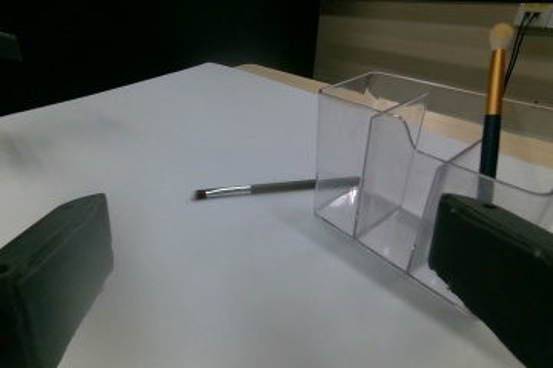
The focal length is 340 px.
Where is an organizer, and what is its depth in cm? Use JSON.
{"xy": [398, 137], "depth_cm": 17.6}
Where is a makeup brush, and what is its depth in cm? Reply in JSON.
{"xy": [501, 34], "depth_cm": 17.7}
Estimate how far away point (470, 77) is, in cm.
126.9
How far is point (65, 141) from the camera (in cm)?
41.9
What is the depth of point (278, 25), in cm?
126.5
